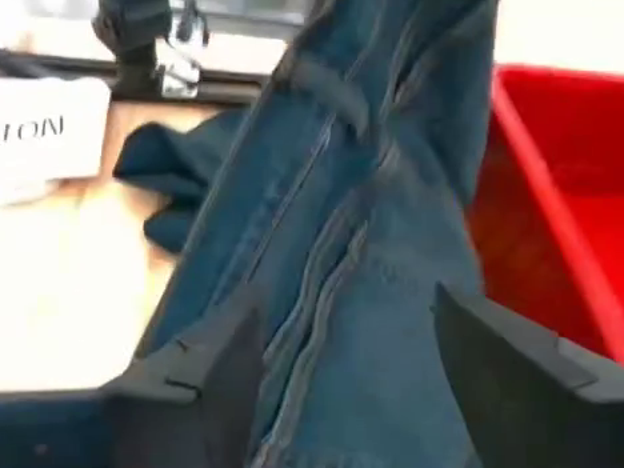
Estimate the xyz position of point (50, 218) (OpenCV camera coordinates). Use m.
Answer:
(-0.306, -0.019, 0.502)

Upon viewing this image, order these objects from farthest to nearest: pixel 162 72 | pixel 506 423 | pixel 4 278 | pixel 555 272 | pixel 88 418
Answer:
1. pixel 162 72
2. pixel 4 278
3. pixel 555 272
4. pixel 506 423
5. pixel 88 418

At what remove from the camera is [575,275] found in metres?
0.31

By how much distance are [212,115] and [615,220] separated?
2.013ft

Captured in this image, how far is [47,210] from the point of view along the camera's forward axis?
0.51 m

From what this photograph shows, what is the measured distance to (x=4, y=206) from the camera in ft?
1.64

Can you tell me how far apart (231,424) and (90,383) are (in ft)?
1.33

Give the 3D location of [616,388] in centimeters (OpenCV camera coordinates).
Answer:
(4.3, 2.2, 6.0)

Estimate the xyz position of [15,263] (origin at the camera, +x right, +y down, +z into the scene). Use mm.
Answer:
(-322, 32, 464)

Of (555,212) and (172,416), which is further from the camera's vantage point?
(555,212)

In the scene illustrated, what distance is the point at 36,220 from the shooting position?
49.7 cm

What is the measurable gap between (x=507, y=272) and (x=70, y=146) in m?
0.53

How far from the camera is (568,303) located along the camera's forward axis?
319 millimetres

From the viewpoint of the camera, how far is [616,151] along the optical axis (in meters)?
0.60

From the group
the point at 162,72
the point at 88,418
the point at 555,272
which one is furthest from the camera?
the point at 162,72

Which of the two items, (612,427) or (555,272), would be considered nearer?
(612,427)

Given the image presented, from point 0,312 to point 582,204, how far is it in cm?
75.6

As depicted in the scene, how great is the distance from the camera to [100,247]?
0.49m

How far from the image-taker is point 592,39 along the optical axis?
0.95 metres

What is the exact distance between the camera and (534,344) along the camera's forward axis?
7.4 cm

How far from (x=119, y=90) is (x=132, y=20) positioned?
113 millimetres

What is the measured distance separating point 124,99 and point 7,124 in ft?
0.48
